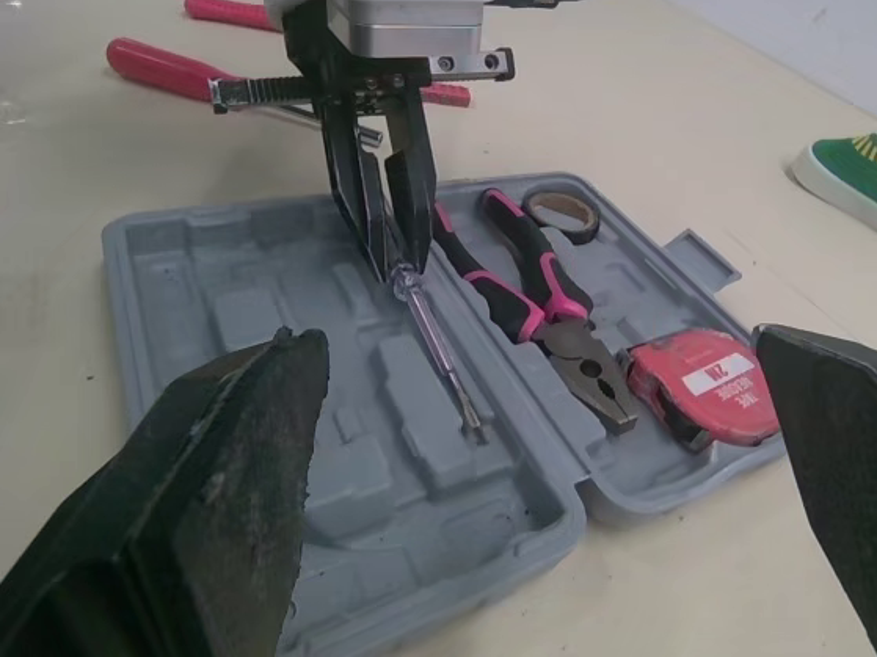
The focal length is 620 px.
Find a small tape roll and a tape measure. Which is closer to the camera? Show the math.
Small tape roll: at (567, 203), depth ≈ 35.2 cm
Tape measure: at (698, 378), depth ≈ 24.6 cm
Compare the depths: 24.6 < 35.2
Closer to the camera: tape measure
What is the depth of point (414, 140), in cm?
24.4
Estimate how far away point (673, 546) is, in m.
0.209
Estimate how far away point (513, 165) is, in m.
0.397
